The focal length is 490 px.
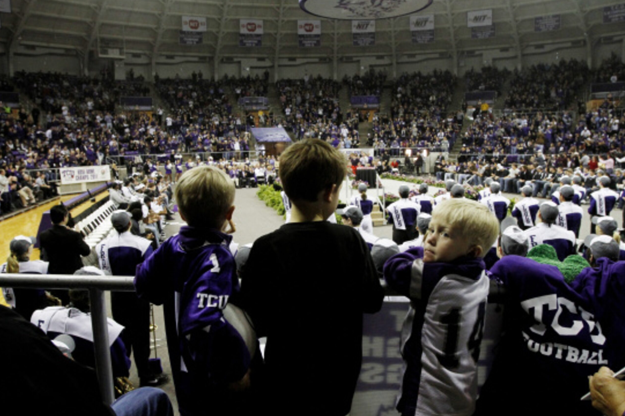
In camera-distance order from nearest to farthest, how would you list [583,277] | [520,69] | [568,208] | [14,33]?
1. [583,277]
2. [568,208]
3. [14,33]
4. [520,69]

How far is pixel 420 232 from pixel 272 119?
37.7 m

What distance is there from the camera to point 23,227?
15.6m

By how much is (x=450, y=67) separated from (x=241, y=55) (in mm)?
19849

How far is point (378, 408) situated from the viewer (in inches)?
94.2

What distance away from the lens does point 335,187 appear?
2086mm

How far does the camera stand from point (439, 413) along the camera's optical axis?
205 cm

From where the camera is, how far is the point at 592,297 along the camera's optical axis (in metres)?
2.18

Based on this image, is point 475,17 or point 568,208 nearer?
point 568,208

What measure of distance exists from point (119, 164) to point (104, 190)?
6965mm

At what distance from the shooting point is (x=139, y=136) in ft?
117

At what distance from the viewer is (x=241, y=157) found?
1442 inches

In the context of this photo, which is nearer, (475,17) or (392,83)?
(475,17)

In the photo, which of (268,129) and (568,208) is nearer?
(568,208)

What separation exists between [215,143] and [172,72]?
12.7m

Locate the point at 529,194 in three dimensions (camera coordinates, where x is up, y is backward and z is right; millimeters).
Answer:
(304, -11197, 5003)

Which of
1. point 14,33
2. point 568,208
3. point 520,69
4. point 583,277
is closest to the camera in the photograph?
point 583,277

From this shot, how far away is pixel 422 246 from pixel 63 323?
262 centimetres

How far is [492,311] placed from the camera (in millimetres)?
2247

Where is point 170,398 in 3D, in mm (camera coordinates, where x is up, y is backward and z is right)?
(-1902, -4879, -1417)

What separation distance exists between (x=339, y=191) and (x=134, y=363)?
187 inches

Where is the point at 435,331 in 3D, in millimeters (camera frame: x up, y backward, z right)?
(-523, -2059, 524)

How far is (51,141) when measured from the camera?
3073 centimetres
